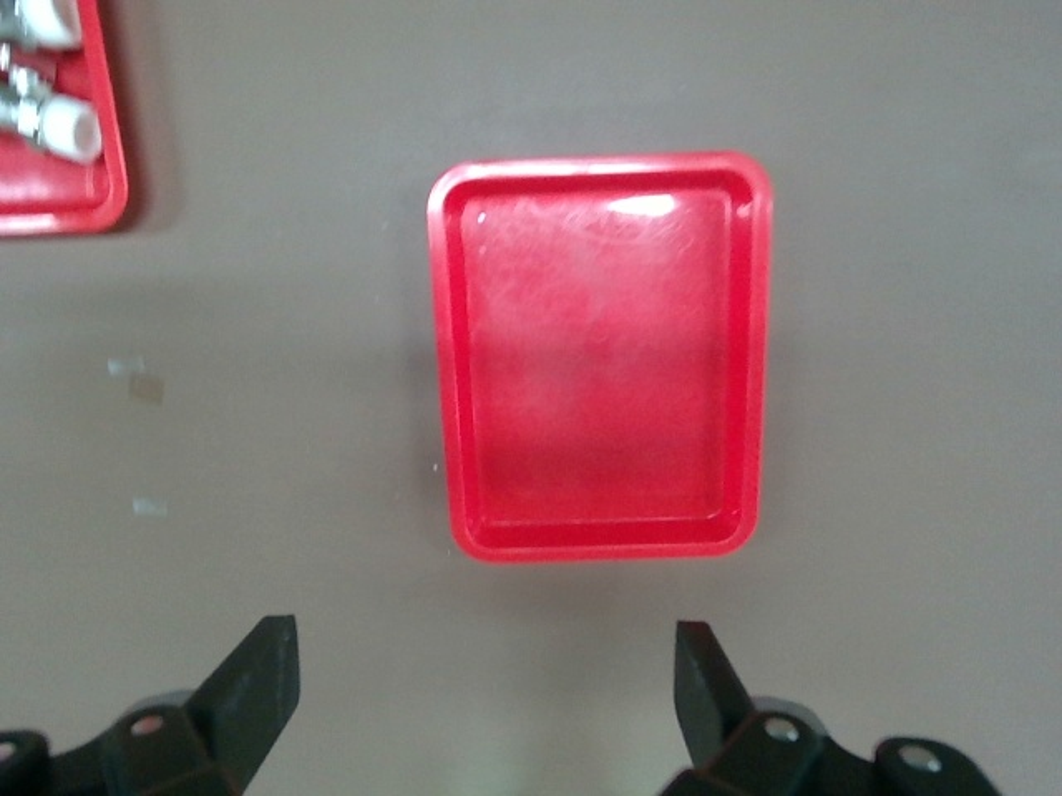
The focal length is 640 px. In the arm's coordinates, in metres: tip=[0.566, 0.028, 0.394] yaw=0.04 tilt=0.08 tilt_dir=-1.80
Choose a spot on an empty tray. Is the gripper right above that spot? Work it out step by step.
Empty tray: at (598, 382)
Where the gripper would land: (527, 380)
Offset right in the image ≈ 0.061 m
Offset up in the image ≈ -0.001 m
Image right, in the arm's axes = (cos(yaw), sin(yaw)) = (cos(0.04), sin(0.04)) = (0.999, 0.040)
Image up, in the arm's axes = (-sin(yaw), cos(yaw)) = (-0.040, 0.999)
Move = offset right × image right + offset up × image up = 0.061 × (0.999, 0.040) + (-0.001) × (-0.040, 0.999) = (0.061, 0.001) m
New position = tip + move = (0.566, 0.028) + (0.061, 0.001) = (0.627, 0.029) m
Distance to move = √(0.061² + 0.001²) = 0.061 m
Lined up (within 0.02 m)? 0.061 ≥ 0.02, so no
